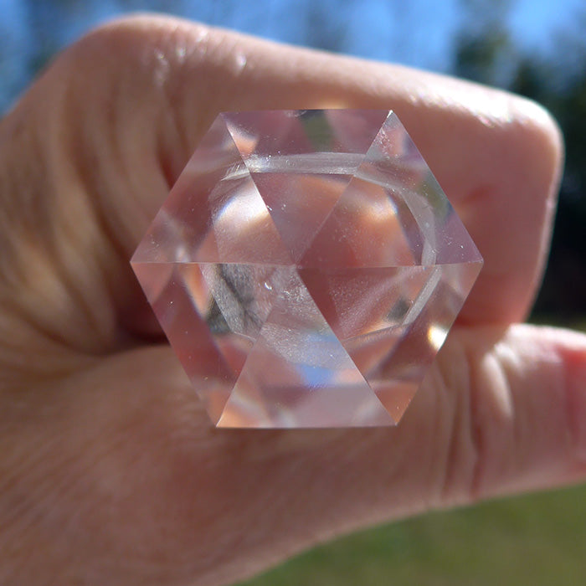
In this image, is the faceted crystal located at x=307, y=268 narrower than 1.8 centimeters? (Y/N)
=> N
